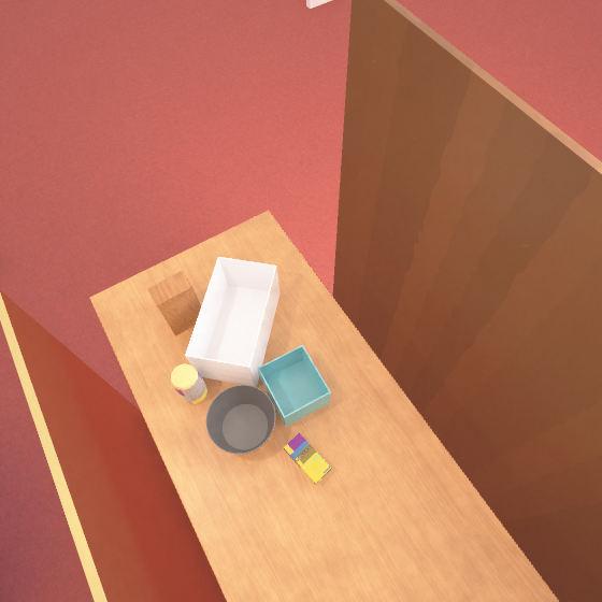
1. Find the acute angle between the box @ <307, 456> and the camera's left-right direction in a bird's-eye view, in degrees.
47
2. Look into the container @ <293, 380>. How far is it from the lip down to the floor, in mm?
79
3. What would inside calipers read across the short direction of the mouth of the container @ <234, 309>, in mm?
151
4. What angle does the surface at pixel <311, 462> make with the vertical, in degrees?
90
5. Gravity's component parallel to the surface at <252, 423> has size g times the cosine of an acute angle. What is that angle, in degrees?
90
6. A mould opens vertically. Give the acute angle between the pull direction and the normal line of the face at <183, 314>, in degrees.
90
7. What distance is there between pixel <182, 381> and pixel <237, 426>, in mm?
182
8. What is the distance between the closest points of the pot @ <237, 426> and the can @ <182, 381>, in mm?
47
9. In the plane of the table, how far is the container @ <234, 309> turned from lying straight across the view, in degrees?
79
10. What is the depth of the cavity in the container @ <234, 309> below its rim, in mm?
140
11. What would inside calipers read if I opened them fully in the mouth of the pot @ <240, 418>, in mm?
157
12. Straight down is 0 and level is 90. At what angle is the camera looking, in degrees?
29
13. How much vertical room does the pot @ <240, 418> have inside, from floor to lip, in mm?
75
